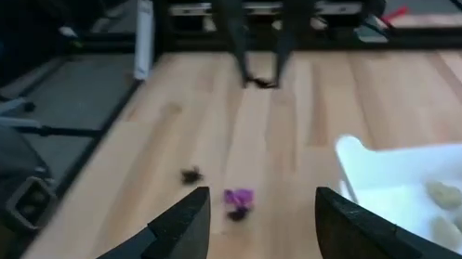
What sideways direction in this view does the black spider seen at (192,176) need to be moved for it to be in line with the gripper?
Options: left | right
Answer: right
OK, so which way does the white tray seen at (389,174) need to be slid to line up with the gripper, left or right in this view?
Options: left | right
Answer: left
